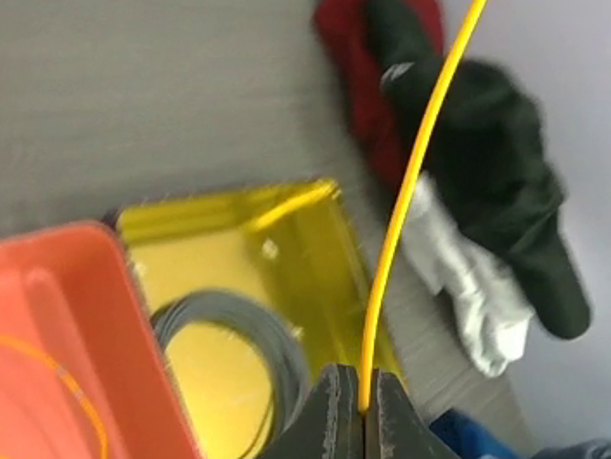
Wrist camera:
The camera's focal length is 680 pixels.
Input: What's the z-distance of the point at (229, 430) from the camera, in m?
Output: Approximately 0.390 m.
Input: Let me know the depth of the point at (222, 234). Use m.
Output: About 0.442 m.
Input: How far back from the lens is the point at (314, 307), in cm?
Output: The point at (314, 307) sits about 46.9 cm away.
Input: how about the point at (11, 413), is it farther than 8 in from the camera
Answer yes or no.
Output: yes
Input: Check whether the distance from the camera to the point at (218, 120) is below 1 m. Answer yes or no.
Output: yes
